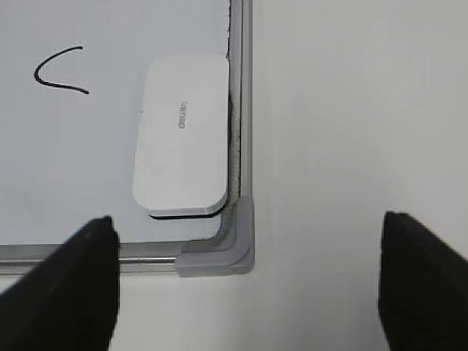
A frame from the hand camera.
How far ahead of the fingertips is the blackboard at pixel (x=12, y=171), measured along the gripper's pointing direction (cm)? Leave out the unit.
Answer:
25.2
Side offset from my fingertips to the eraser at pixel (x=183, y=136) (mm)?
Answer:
39 to the left
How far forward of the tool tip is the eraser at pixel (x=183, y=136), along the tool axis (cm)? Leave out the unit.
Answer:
23.0
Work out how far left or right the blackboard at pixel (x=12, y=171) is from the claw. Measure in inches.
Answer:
6.6 to the left
